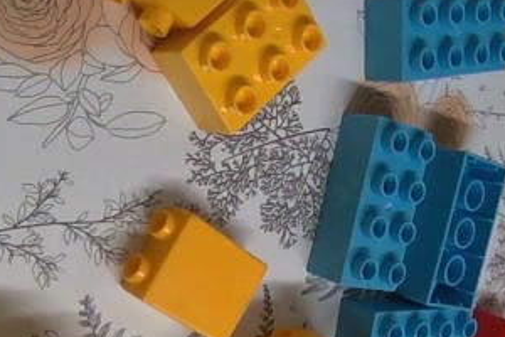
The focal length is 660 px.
deeper object, the blue bricks at (x=372, y=203) vs the yellow bricks at (x=238, y=44): The blue bricks.
the yellow bricks at (x=238, y=44) measured length: 5.1 cm.
width of the yellow bricks at (x=238, y=44): 3.3 cm.
distance between the yellow bricks at (x=238, y=44) and the blue bricks at (x=372, y=203): 8.4 cm.
